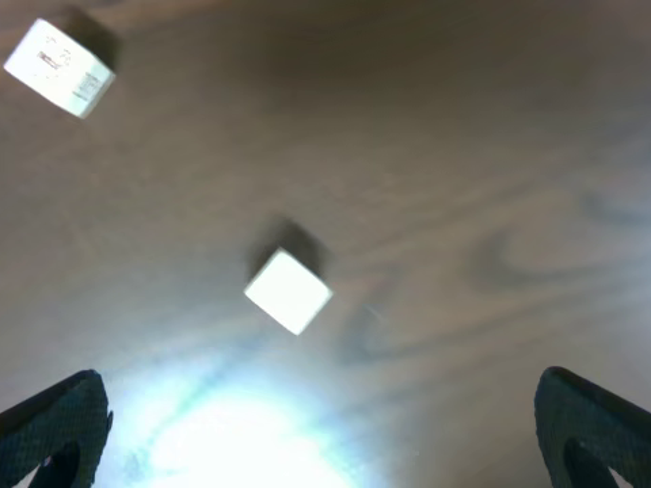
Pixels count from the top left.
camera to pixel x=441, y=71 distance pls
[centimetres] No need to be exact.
26 centimetres

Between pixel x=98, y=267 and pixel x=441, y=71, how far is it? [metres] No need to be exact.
0.23 metres

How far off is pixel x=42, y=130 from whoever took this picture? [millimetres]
235 millimetres

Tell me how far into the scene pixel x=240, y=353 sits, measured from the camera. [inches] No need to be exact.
10 inches

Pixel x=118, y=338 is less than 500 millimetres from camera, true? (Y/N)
Y

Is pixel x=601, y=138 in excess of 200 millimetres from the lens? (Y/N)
Y

